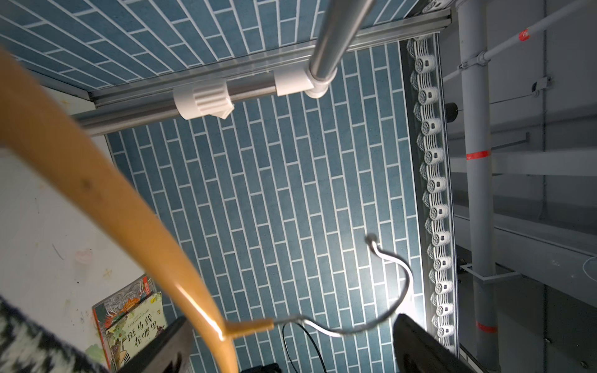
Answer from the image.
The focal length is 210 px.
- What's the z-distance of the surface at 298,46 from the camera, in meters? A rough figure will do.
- Maybe 0.53 m.
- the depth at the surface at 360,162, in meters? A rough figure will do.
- I'd estimate 0.60 m.
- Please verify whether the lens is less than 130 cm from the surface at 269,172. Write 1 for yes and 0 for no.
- 1
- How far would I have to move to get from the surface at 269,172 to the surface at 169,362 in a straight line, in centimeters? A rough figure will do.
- 55 cm or so.
